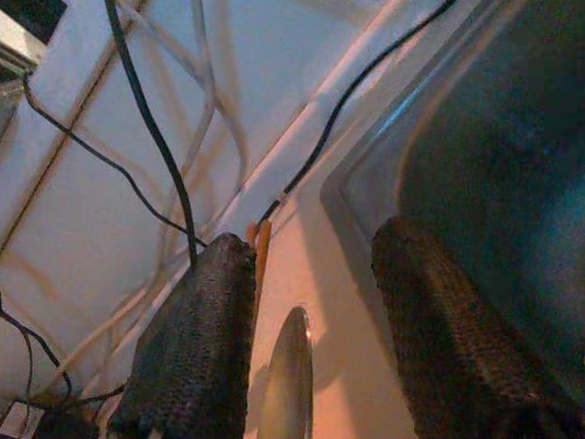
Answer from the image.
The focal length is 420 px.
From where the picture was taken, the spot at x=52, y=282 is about 0.431 meters away.
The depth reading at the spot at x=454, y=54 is 0.303 meters.
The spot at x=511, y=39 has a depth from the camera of 0.274 meters.
